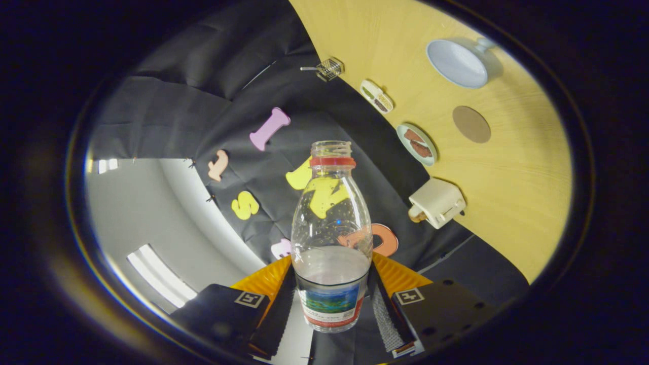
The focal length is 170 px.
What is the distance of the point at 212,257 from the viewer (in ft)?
4.728

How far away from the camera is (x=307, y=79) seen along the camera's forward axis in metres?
0.741

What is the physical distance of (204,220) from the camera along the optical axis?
1466mm

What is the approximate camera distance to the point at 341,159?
0.321 ft

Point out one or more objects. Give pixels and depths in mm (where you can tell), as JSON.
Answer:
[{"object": "round brown coaster", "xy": [471, 124]}, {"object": "clear plastic bottle", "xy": [331, 238]}, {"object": "white toaster", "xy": [437, 202], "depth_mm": 467}, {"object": "pale blue cup", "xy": [458, 63]}, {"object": "wooden table", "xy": [517, 192]}, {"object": "small wire basket", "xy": [330, 69]}]

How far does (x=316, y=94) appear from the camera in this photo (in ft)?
2.484

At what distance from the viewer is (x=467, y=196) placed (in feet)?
1.349

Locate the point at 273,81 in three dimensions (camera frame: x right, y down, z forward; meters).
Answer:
(-0.352, -0.770, 0.788)

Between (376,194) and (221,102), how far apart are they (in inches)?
48.58

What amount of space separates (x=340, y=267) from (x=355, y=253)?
13 mm

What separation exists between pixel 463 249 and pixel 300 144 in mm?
1194

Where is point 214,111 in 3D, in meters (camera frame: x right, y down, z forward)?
(-0.831, -0.643, 0.863)

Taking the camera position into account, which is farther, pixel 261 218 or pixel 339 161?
pixel 261 218

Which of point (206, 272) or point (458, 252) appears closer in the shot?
point (458, 252)

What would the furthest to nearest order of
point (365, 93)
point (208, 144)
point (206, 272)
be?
1. point (206, 272)
2. point (208, 144)
3. point (365, 93)

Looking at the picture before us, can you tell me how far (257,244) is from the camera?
3.962 ft

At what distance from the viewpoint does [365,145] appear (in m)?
0.760

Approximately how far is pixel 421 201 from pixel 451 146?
27.8 cm
